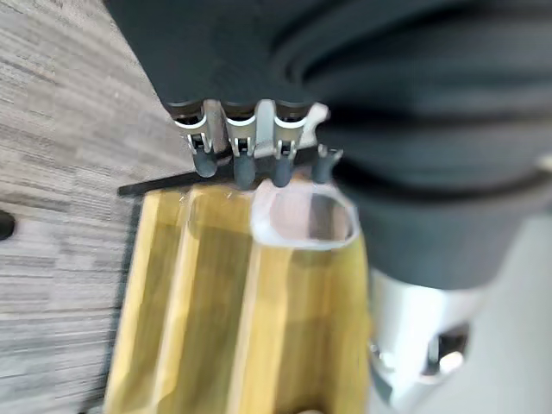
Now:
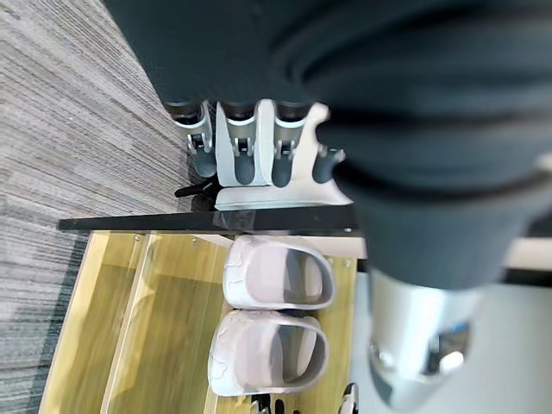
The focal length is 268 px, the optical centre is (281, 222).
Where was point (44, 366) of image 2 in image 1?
[118, 307]
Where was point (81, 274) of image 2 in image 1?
[140, 233]
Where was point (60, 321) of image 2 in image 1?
[127, 272]
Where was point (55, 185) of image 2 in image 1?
[111, 157]
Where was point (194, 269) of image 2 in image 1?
[232, 222]
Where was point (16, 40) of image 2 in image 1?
[63, 26]
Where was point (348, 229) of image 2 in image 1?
hidden
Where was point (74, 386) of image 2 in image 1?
[144, 321]
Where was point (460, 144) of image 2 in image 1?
on the gripper
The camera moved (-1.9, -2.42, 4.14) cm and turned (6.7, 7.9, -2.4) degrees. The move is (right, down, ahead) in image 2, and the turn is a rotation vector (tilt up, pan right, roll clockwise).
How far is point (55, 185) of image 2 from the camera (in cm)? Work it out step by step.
In image 1: (111, 157)
Lens distortion: small
Corrected for the turn = (111, 157) rotated by (-6.7, -7.9, 2.4) degrees = (62, 176)
Disparity in y = 176 - 185 = -9 px, too small to triangulate
Depth ≈ 53.1 cm
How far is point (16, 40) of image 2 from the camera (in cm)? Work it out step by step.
In image 1: (63, 26)
Lens distortion: too large to triangulate
Depth ≈ 47.8 cm
